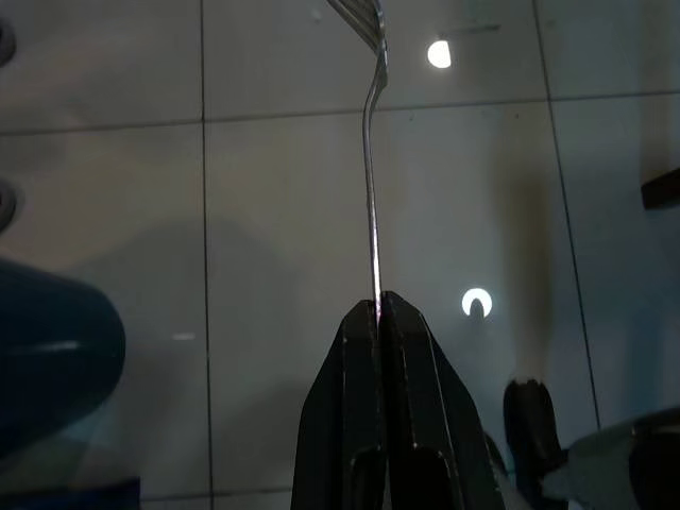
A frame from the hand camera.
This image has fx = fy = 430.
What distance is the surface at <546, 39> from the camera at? 0.777 meters.
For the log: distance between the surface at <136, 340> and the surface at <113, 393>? 0.089 meters.
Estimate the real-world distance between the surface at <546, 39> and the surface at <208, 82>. 0.612 meters.
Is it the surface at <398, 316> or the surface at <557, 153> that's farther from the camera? The surface at <557, 153>.
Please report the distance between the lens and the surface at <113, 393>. 0.677 meters.
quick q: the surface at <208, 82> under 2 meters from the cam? Yes.
